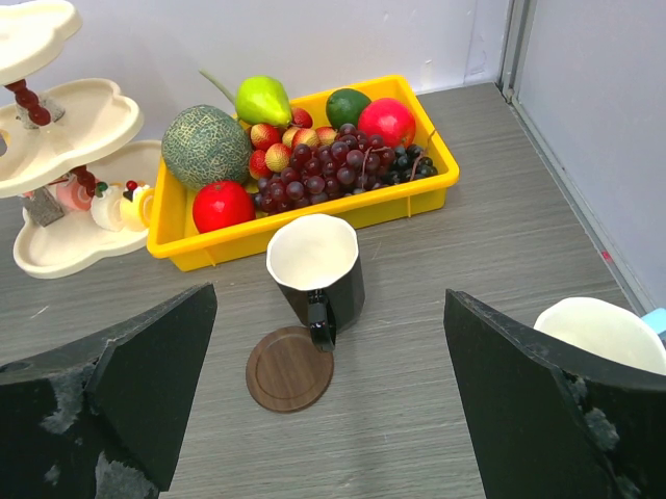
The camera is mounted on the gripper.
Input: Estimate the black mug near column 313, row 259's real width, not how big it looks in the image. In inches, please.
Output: About 2.9 in across.
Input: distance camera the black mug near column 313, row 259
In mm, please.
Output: Roughly 376 mm from the viewpoint.
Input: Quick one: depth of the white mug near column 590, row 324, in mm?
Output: About 292 mm.
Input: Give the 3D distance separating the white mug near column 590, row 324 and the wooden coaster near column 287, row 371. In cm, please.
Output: It comes to 26.6 cm.
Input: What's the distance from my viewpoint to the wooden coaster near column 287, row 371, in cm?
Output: Estimated at 40.4 cm.
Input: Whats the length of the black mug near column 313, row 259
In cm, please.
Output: I make the black mug near column 313, row 259 about 11.4 cm.
